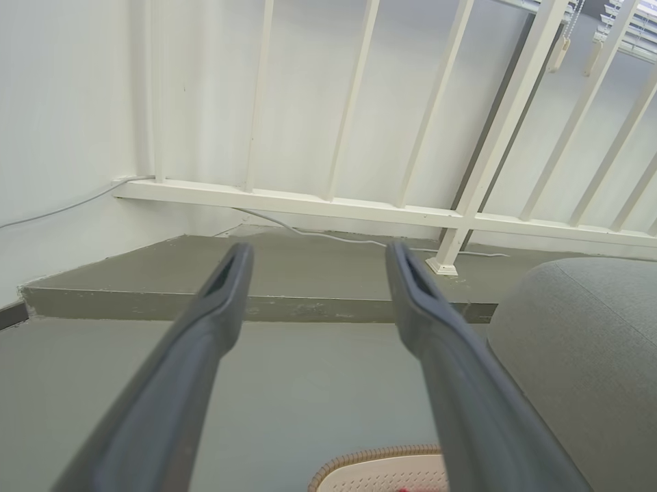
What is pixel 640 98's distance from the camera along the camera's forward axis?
0.839 m

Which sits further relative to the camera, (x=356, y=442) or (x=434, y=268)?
(x=434, y=268)

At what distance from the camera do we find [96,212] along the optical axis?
0.653 m

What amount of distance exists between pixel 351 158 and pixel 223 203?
44.0cm

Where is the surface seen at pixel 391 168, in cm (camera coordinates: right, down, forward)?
(19.6, -24.5, 105.5)

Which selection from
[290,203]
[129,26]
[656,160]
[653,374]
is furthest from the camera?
[656,160]

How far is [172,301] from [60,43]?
49.7 centimetres

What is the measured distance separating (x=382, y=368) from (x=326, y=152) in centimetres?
60.9

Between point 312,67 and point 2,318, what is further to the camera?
point 312,67

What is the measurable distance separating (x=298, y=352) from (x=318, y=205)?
33.3 centimetres

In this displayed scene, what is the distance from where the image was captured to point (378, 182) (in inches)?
42.21

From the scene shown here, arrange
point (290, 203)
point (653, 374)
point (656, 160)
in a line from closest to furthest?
point (653, 374) < point (290, 203) < point (656, 160)

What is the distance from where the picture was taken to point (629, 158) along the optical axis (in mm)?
985

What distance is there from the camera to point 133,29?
1.797ft

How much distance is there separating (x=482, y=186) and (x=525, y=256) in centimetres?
48.0

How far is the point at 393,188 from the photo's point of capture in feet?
3.583

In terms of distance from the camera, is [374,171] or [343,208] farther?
[374,171]

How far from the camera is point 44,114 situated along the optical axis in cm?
49.9

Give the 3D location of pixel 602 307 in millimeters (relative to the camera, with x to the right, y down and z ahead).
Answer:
(422, 95, 529)

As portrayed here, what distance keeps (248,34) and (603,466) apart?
1.040 meters

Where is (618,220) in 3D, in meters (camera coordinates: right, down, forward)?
(0.892, -0.079, 1.048)

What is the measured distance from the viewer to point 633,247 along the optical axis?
1145 mm

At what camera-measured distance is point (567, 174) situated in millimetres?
983
